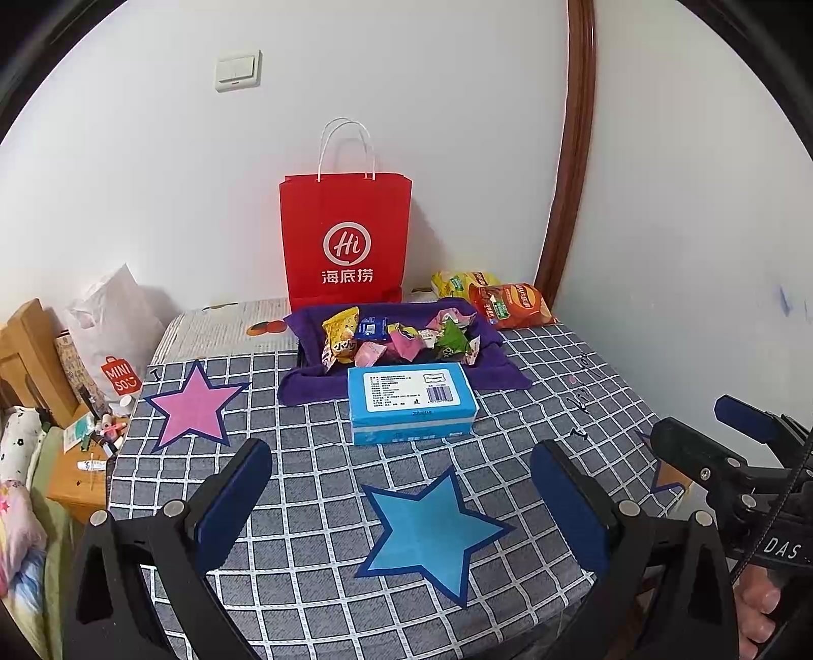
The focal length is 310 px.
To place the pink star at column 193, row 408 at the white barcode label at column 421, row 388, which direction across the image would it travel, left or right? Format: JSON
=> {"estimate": "right"}
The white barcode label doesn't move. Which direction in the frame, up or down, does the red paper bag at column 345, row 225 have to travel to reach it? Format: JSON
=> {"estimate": "down"}
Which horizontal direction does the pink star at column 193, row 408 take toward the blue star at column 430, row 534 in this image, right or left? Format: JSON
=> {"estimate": "right"}
